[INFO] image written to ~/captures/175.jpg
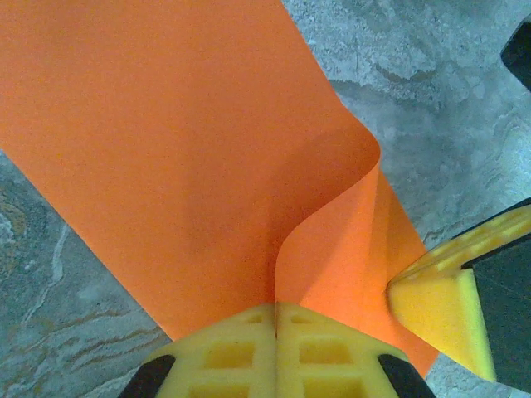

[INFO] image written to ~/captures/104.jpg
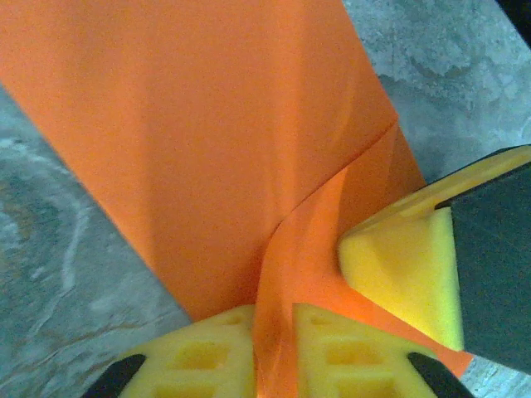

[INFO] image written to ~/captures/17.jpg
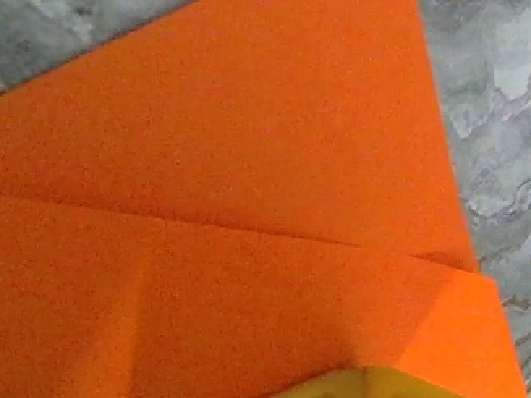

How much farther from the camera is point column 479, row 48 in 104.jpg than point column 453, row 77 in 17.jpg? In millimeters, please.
57 mm
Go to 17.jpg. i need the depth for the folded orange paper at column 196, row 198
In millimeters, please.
69 mm
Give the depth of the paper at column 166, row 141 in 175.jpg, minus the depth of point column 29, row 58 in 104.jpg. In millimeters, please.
25 mm
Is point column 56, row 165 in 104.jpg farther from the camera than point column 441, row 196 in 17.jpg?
No
